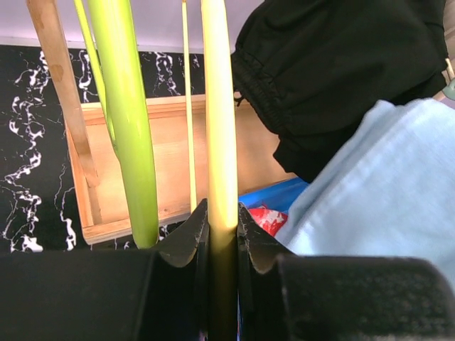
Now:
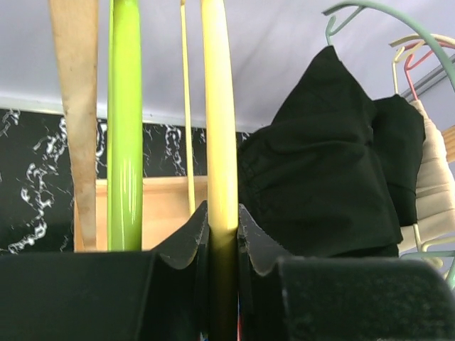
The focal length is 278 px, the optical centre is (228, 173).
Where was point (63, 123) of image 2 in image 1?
[42, 55]
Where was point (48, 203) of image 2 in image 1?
[39, 134]
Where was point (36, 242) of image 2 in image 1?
[32, 171]
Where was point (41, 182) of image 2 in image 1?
[29, 114]
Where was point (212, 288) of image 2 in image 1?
on the gripper
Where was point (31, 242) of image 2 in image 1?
[27, 172]
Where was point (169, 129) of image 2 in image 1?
[159, 56]
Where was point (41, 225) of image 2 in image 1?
[35, 155]
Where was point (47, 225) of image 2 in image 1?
[41, 155]
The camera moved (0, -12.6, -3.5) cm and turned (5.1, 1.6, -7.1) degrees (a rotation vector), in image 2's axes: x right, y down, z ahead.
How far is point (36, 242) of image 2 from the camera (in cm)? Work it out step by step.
Match in image 1: (32, 171)
Lens distortion: small
Without the rotation = (32, 171) rotated by (-5.1, -1.6, 7.1) degrees = (21, 171)
Parallax in y = 171 - 242 = -71 px
Pixels from centre = 171 - 173 = -2 px
Depth = (focal length * move down - pixels from centre * move ahead) / parallax = (278 * (-12.6) - (-2) * (-3.5)) / (-71) = (-3502.8 - 7) / (-71) = -3509.8 / (-71) = 49.4 cm
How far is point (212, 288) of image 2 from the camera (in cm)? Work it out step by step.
Match in image 1: it moves with the camera, so can't triangulate
Depth by eye ~ 10.0 cm
